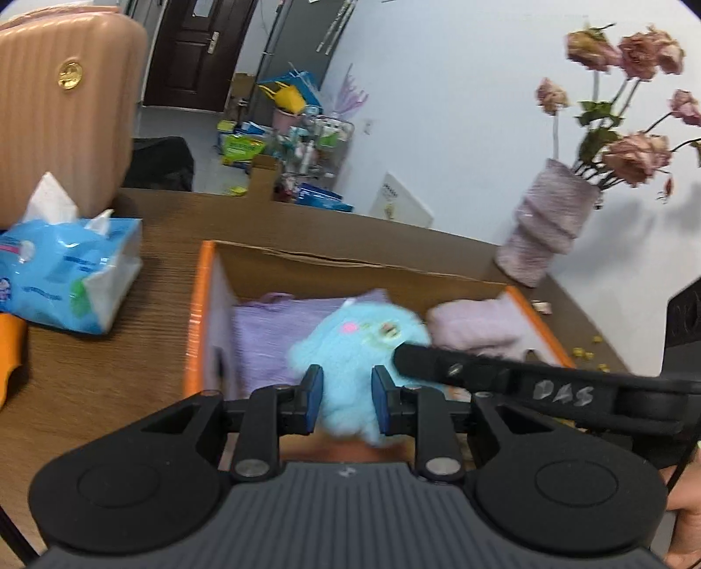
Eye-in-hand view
> closest to cam between the orange box at pixel x=195, y=333 and point x=508, y=171? Return JSON.
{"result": "orange box at pixel x=195, y=333"}
> Which is closest to the camera between point x=175, y=273 and point x=503, y=204? Return JSON.
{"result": "point x=175, y=273"}
> Tell me the distance from the camera to point x=221, y=124. In metres, please. Return JSON.
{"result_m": 2.646}
> depth check: point x=499, y=207 vs point x=109, y=345, which is farther
Return JSON.
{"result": "point x=499, y=207"}
> The orange box at pixel x=195, y=333 to point x=503, y=204, how far? In metres, please. Return JSON.
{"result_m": 0.958}
> How far off is point x=548, y=186 from whoever took this picture? In metres, please. Return JSON.
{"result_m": 0.484}
